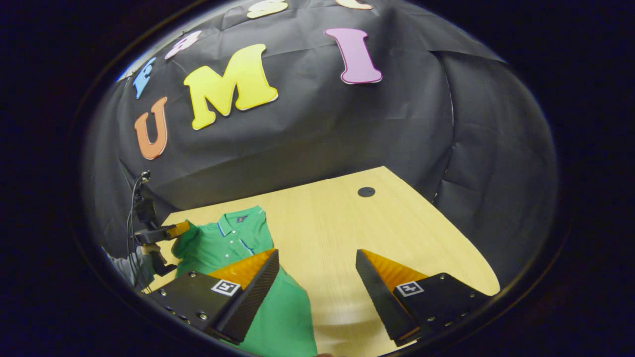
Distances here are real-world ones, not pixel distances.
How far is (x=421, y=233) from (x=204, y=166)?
2.438 ft

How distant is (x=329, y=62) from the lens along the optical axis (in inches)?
15.22

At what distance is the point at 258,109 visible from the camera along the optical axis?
1.474ft

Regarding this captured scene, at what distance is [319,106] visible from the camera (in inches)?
18.24

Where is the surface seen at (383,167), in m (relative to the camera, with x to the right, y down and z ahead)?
(0.251, -0.063, 0.577)

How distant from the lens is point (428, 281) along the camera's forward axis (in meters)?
0.061

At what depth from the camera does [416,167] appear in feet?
1.929

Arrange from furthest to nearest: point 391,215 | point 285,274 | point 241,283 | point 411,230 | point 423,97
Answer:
point 423,97 > point 391,215 > point 411,230 > point 285,274 > point 241,283

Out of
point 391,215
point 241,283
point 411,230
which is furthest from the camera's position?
point 391,215

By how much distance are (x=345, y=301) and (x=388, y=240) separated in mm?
171

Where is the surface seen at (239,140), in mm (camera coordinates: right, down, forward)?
(-274, -166, 486)

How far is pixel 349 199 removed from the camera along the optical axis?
1.507 ft

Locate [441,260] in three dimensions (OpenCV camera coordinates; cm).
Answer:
(24.2, 17.5, 20.4)

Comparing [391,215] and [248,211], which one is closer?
[391,215]

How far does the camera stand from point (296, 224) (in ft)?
1.345

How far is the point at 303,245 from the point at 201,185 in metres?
0.533

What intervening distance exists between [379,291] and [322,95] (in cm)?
54.5

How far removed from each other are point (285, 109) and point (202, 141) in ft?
1.114

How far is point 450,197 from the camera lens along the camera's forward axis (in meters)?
0.570

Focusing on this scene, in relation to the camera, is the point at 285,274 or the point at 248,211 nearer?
the point at 285,274

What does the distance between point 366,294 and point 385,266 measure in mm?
179

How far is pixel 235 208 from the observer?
537mm
